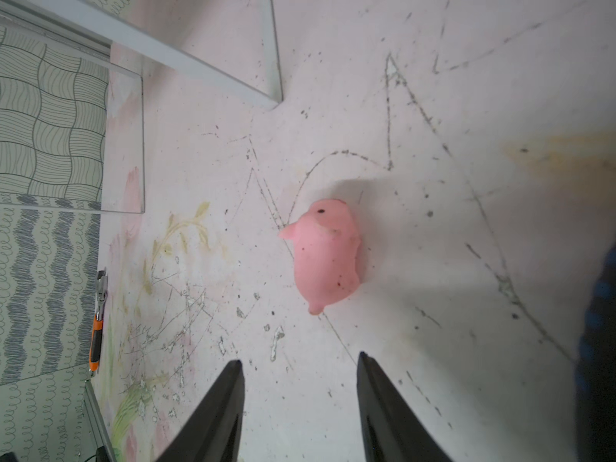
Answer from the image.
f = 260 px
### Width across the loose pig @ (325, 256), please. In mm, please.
34mm

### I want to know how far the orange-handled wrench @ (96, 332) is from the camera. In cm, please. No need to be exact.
50cm

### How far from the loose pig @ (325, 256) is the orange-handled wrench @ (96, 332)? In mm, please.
594mm

